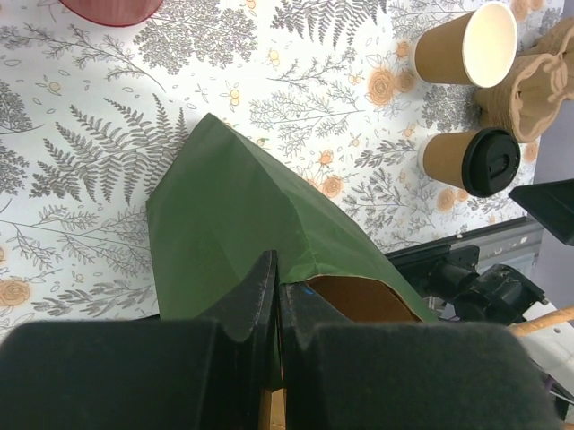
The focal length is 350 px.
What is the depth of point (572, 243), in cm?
30.0
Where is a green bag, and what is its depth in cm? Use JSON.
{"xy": [208, 253], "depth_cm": 19.2}
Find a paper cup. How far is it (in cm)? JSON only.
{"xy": [471, 49], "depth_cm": 37.7}
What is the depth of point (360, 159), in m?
0.46
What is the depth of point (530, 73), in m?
0.46
